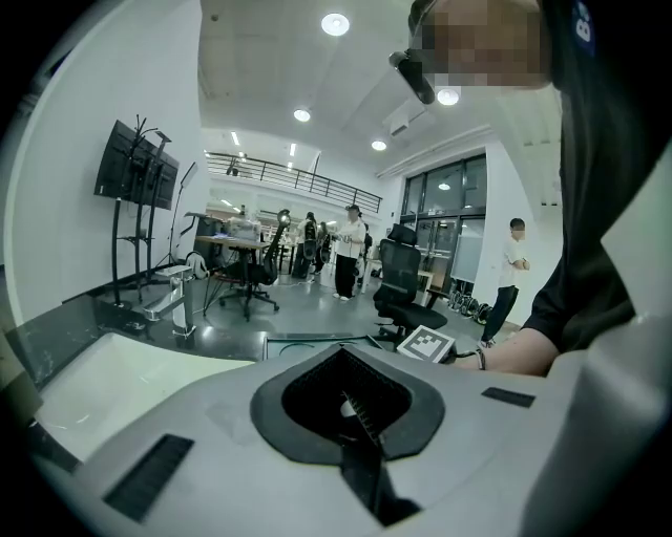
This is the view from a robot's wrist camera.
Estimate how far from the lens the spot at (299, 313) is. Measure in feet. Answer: 5.9 feet
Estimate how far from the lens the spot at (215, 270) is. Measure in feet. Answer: 7.3 feet
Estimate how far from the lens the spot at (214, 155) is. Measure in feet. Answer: 13.3 feet
